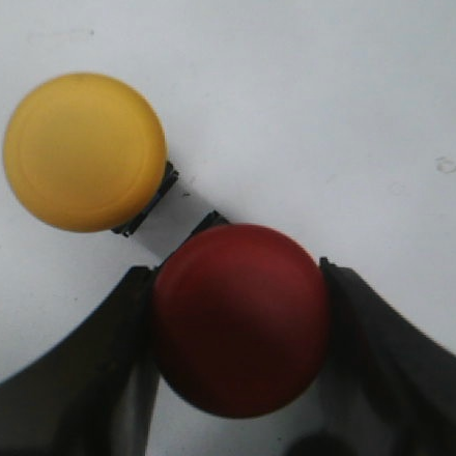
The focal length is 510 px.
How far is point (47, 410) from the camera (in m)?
0.064
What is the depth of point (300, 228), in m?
0.202
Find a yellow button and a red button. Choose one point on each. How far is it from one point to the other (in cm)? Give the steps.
Yellow button: at (84, 151), depth ≈ 12.0 cm
Red button: at (240, 318), depth ≈ 10.5 cm
Offset in the image plane ≈ 5.1 cm
Depth offset = 12.0 − 10.5 = 1.5 cm
Total distance = √(offset in the image plane² + depth offset²) = √(5.1² + 1.5²) = 5.3 cm
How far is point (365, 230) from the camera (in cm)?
20.5
